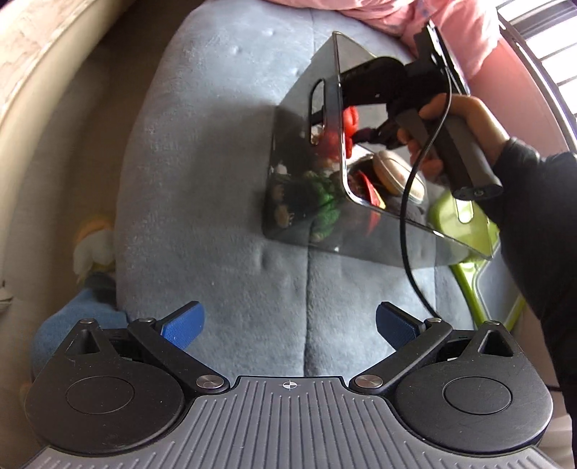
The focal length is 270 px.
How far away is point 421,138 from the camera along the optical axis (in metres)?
0.208

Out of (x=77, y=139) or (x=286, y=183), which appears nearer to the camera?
(x=286, y=183)

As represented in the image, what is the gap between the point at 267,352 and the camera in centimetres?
26.2

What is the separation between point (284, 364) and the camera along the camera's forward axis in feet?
0.878

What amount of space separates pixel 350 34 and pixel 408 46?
0.953 ft

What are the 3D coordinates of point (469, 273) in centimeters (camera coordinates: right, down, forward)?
(35.8, 6.3, 43.9)

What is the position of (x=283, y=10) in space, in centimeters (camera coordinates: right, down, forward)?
(-0.7, -48.5, 41.2)

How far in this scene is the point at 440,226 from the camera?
439 mm

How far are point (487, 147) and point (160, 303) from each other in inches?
12.43

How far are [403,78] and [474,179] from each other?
0.107 meters

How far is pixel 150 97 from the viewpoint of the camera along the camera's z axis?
26.2 cm

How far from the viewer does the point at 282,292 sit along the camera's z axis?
285mm

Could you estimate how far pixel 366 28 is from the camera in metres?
0.567

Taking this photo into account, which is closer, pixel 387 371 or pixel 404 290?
pixel 387 371

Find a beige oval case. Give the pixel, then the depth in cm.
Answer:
(391, 170), 35.1 cm

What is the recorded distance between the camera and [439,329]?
85 mm

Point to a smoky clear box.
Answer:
[361, 231]

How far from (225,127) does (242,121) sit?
0.95 inches

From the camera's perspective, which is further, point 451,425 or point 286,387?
point 286,387
